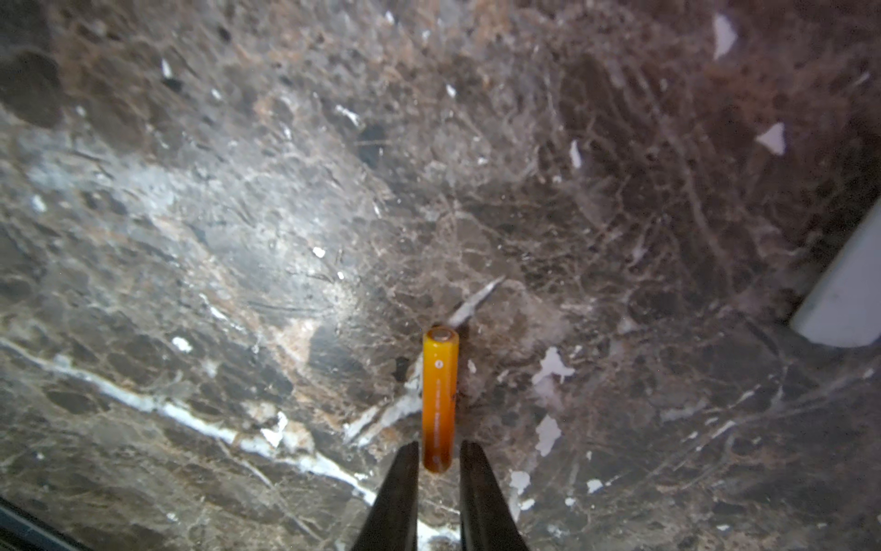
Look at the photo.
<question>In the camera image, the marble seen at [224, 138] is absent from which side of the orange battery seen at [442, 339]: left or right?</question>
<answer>right</answer>
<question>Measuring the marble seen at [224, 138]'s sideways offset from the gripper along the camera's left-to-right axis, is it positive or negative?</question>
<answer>negative</answer>
